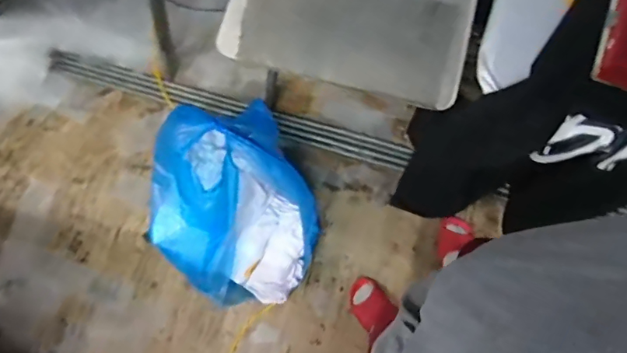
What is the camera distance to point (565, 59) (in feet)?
2.725

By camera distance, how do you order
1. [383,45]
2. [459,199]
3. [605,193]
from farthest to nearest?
[459,199] > [605,193] > [383,45]

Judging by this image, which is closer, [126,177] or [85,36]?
[126,177]

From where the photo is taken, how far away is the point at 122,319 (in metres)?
1.475

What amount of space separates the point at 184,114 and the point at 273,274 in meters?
0.550

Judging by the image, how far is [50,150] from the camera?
157.6 centimetres

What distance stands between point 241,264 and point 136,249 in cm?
34.1

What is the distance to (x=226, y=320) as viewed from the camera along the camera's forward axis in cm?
143.9

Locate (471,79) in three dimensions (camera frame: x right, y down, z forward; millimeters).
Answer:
(269, -165, 806)

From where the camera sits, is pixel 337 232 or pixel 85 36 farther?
pixel 85 36

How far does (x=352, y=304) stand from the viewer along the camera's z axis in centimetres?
145.4

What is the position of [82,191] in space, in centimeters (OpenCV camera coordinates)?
(-75.6, 5.0, 155.0)

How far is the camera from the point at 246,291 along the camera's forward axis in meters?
1.470

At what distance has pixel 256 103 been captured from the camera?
4.323 feet

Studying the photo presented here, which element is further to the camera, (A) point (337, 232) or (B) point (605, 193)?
(A) point (337, 232)

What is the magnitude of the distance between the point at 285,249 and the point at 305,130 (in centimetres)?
39.7

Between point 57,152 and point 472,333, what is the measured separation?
1574 mm

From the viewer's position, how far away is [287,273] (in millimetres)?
1425

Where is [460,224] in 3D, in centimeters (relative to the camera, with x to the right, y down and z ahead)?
(45.7, 14.9, 147.9)

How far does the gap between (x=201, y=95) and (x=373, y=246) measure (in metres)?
0.778

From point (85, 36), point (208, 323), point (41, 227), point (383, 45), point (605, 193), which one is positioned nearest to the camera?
point (383, 45)

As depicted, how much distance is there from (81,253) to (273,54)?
105.3 centimetres

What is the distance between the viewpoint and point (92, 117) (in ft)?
5.271
